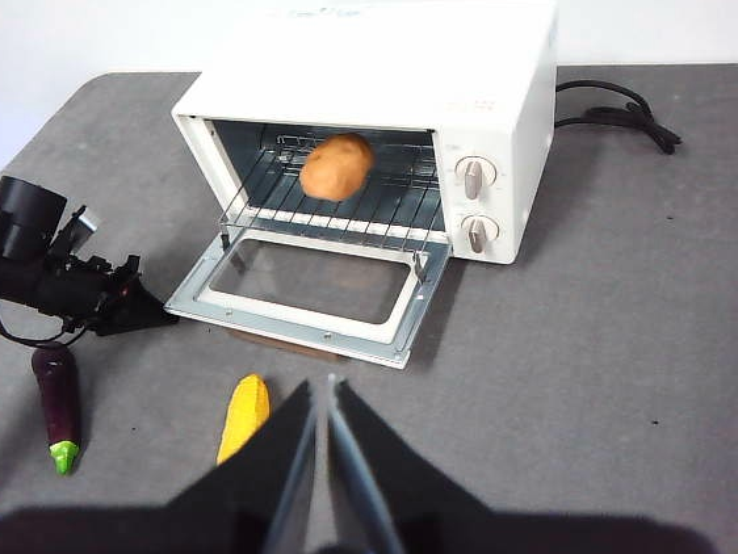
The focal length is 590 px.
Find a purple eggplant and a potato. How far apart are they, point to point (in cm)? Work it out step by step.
Purple eggplant: pixel (58, 406), depth ≈ 64.2 cm
Potato: pixel (335, 166), depth ≈ 61.2 cm
Gap in the image plane ≈ 39.2 cm
Depth gap = 64.2 - 61.2 = 3.0 cm
Total distance = sqrt(gap in the image plane^2 + depth gap^2) = sqrt(39.2^2 + 3.0^2) = 39.3 cm
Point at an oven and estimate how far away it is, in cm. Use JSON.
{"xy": [397, 59], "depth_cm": 59.3}
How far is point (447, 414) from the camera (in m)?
0.565
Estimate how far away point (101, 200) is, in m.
0.910
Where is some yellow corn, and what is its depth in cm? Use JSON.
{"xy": [243, 415], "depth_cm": 57.3}
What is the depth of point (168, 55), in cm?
108.1
